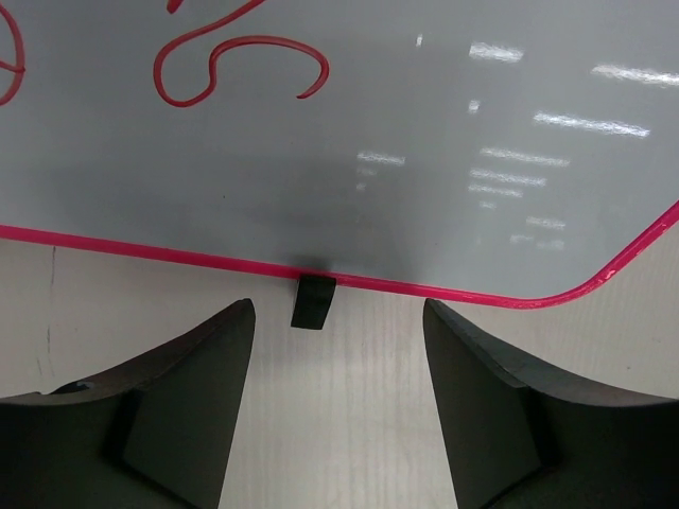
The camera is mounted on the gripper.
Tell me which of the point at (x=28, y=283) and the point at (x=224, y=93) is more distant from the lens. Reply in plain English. Probably the point at (x=28, y=283).
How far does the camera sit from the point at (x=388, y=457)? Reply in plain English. Its depth is about 0.218 m.
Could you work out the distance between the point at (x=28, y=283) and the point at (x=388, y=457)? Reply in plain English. Straight line: 0.191 m.
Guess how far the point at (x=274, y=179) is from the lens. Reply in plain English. About 0.162 m.
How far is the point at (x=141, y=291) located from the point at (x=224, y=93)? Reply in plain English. Just about 0.096 m.
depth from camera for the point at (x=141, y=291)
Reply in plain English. Approximately 0.186 m.
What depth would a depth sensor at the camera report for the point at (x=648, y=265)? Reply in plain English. Close to 0.206 m.
